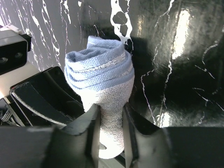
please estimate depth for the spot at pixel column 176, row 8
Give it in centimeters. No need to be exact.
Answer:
9 centimeters
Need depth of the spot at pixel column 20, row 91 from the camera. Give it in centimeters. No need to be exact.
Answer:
15 centimeters
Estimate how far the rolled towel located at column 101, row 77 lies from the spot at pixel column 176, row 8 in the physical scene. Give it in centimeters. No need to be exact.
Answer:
7 centimeters
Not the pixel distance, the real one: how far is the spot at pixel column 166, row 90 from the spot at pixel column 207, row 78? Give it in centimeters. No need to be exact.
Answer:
3 centimeters
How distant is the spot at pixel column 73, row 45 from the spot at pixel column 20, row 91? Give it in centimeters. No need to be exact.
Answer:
9 centimeters
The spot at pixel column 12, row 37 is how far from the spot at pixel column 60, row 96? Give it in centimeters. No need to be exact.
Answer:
9 centimeters
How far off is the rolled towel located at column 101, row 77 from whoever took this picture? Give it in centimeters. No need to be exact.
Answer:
10 centimeters
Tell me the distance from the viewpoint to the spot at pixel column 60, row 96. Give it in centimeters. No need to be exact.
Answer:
18 centimeters
